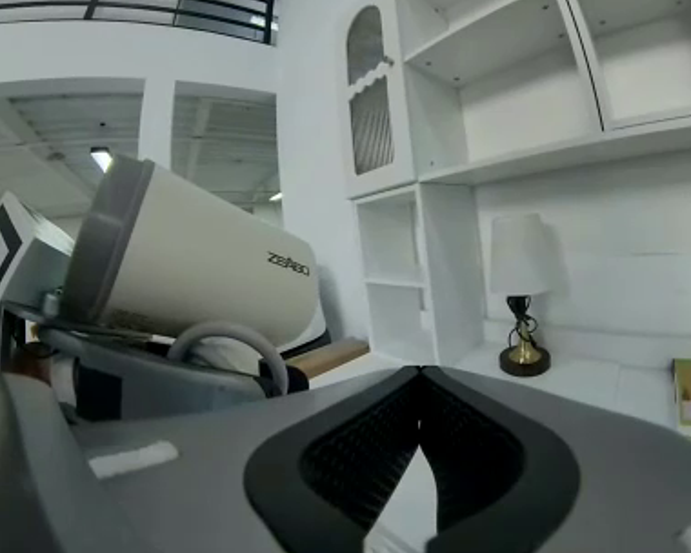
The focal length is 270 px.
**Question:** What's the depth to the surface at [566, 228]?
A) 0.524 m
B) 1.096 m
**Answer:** A)

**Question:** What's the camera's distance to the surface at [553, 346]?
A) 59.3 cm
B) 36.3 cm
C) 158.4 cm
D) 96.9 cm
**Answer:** A)

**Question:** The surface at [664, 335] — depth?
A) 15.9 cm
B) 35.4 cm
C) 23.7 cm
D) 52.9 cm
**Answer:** B)

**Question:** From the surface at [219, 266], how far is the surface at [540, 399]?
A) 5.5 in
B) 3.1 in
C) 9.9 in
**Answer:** A)

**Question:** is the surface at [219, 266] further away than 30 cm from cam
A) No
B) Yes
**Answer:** A)

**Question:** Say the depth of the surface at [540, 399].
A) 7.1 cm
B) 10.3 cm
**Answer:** A)

